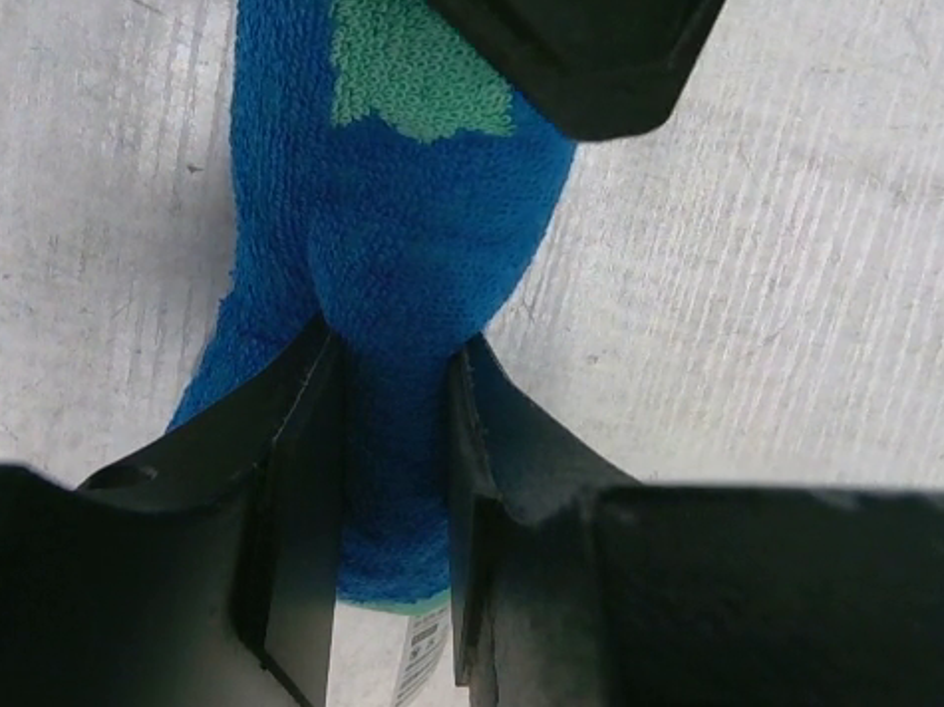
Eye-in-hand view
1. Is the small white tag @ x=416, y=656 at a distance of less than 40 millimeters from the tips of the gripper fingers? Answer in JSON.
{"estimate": false}
